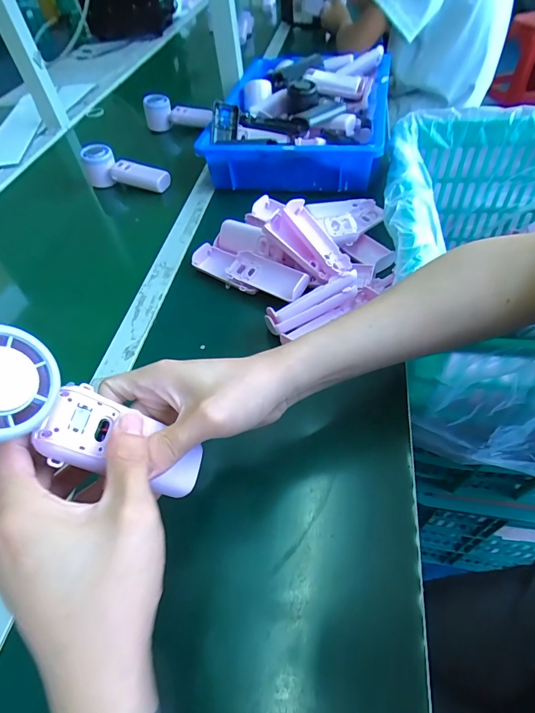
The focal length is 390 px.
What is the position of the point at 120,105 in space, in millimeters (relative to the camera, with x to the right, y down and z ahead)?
(-543, -930, 1444)

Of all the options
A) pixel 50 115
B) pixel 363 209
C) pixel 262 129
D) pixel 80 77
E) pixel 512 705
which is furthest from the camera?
pixel 80 77

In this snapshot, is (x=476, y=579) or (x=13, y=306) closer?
(x=476, y=579)

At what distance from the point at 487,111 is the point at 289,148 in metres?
0.322

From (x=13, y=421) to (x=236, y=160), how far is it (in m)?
0.538

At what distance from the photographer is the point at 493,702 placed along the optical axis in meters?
0.367

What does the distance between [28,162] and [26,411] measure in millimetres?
874

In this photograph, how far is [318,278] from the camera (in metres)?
0.480

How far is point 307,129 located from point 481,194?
33.3 centimetres

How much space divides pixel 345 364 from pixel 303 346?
3.5 cm

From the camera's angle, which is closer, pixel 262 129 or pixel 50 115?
pixel 262 129

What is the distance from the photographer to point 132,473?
0.673 feet

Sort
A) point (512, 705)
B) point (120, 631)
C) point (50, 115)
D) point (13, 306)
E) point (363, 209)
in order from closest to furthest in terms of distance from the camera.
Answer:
point (120, 631) → point (512, 705) → point (363, 209) → point (13, 306) → point (50, 115)

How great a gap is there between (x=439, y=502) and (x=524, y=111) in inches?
24.69

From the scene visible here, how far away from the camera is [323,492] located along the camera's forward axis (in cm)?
33.6

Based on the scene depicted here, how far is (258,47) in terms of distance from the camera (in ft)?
5.085

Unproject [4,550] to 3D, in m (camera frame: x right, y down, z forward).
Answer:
(-0.119, 0.088, 0.176)

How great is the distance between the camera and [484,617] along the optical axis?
40.7 cm

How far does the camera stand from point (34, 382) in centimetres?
19.7

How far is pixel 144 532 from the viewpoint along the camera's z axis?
0.614 ft

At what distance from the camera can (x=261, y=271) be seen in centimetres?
50.5

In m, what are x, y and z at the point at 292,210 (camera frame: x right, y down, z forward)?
(0.031, -0.185, 0.494)

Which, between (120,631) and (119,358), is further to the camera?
(119,358)
